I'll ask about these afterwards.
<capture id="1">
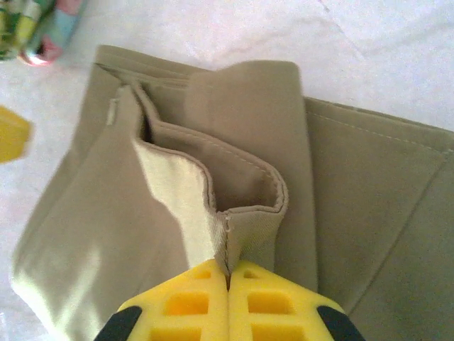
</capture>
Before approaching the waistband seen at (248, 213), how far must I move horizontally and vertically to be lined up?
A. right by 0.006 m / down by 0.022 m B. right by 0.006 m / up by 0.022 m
B. right by 0.006 m / up by 0.022 m
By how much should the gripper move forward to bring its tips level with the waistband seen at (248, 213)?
0.005 m
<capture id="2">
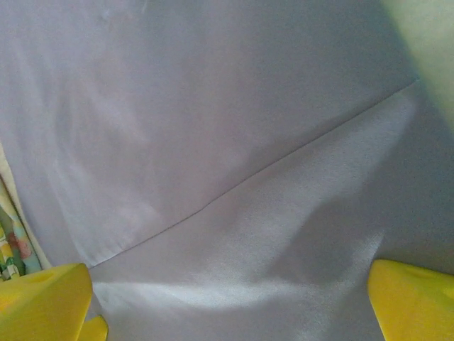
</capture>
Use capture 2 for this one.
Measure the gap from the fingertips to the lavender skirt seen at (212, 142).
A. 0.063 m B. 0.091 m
A. 0.063 m
